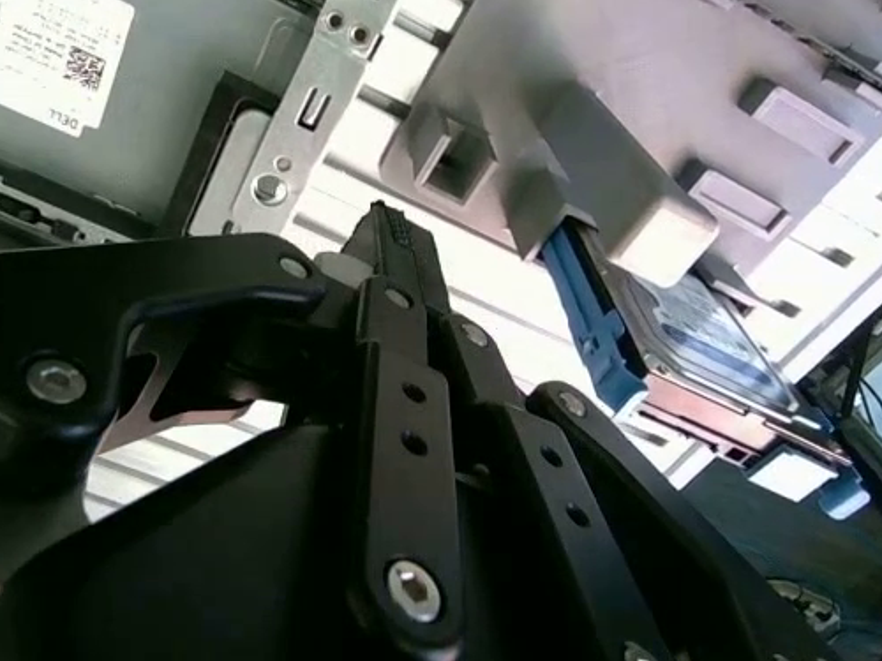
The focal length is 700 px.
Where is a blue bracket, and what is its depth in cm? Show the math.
Pixel: (595, 326)
Endpoints: (570, 328), (614, 310)
Size in the image = sqrt((614 - 570)^2 + (328 - 310)^2) = 48 px
Real size: about 2.0 cm
Depth = focal length * real size / size in the image = 700 * 2.0 / 48 = 29.2 cm
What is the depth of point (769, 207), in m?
0.359
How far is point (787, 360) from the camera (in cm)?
43.1
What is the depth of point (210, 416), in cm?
11.4
